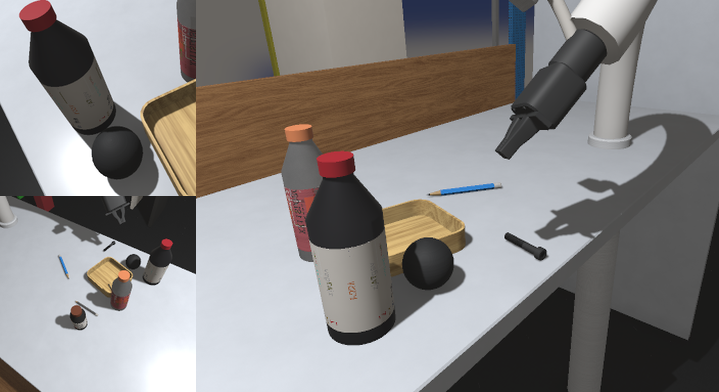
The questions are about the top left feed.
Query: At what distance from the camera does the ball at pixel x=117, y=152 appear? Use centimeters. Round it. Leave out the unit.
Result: 25
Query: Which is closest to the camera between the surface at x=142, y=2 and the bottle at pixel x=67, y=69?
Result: bottle at pixel x=67, y=69
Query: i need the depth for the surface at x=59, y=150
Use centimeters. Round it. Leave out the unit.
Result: 34
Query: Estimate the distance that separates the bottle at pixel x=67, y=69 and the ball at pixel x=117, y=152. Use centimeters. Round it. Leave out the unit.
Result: 9
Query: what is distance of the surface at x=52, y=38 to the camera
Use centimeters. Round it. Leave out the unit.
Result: 24
